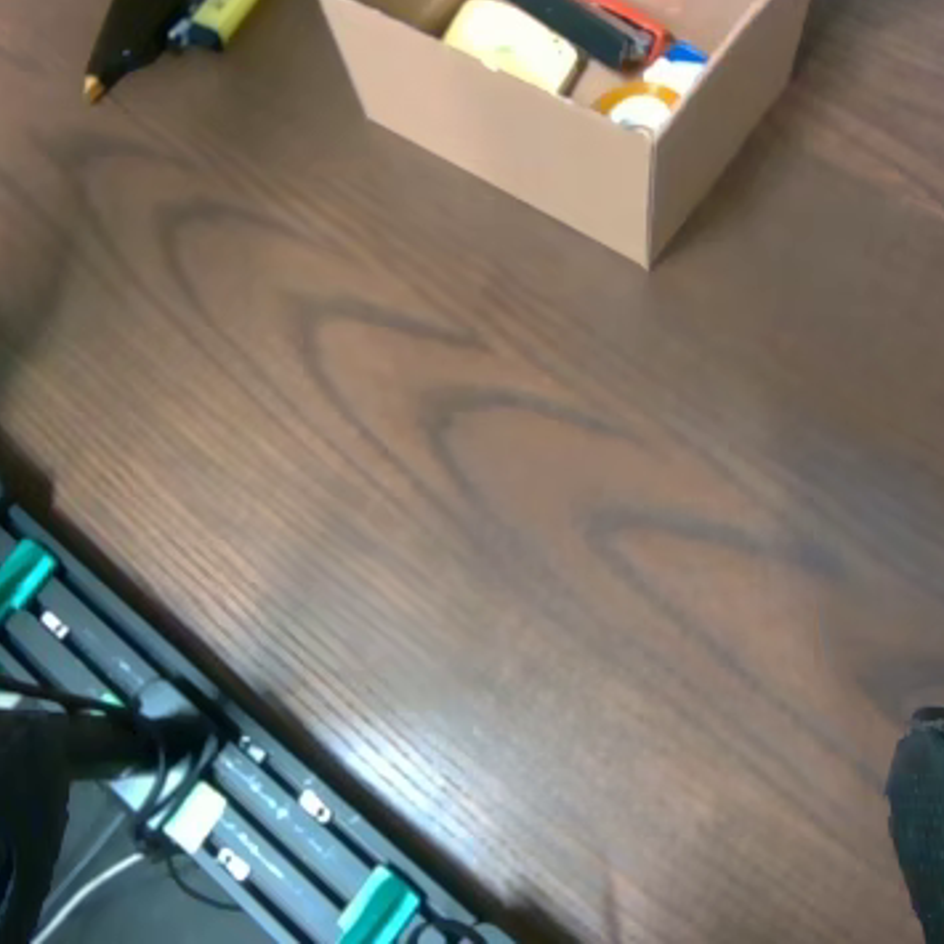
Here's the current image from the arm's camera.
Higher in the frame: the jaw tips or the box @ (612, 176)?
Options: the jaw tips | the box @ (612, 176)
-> the box @ (612, 176)
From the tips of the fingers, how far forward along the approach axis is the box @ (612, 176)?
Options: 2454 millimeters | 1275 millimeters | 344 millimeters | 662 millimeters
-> 344 millimeters
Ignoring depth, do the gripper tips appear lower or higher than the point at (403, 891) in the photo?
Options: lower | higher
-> higher
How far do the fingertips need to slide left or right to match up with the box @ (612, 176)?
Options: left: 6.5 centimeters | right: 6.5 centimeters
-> right: 6.5 centimeters
